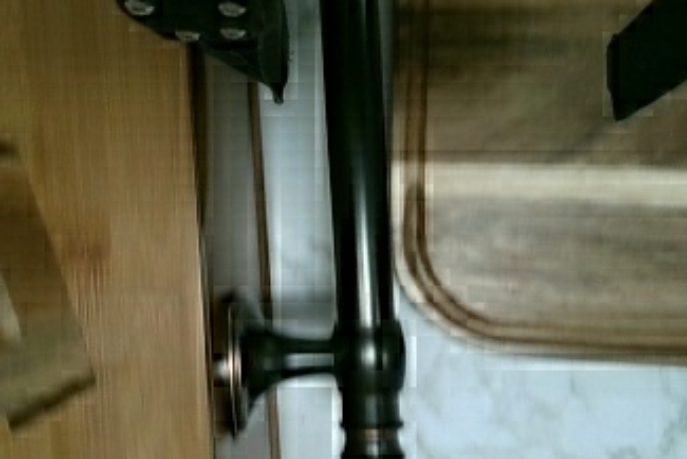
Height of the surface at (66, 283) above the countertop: 0.13 metres
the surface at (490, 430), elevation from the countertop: 0.00 metres
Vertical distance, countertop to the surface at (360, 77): 0.08 metres
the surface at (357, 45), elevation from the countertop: 0.08 metres
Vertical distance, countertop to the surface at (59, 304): 0.13 metres
